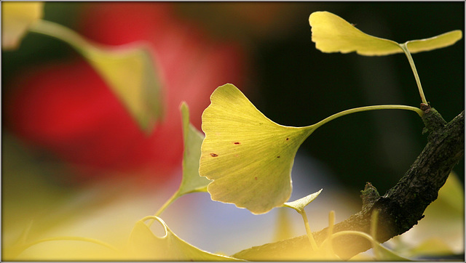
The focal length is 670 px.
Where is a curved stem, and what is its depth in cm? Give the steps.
Pixel: (367, 109)
Endpoints: (309, 126), (419, 109)
Size in pixels = sqrt((419 - 309)**2 + (126 - 109)**2) = 111 px
Actual size ~ 4.6 cm
Depth = focal length * actual size / size in pixels = 670 * 4.6 / 111 = 27.8 cm
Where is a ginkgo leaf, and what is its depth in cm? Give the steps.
Pixel: (362, 41)
Endpoints: (312, 31), (460, 38)
Size in pixels = sqrt((460 - 312)**2 + (38 - 31)**2) = 148 px
Actual size ~ 7.3 cm
Depth = focal length * actual size / size in pixels = 670 * 7.3 / 148 = 33.0 cm
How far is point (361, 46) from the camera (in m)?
0.334
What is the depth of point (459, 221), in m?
0.418
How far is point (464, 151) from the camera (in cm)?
28.4
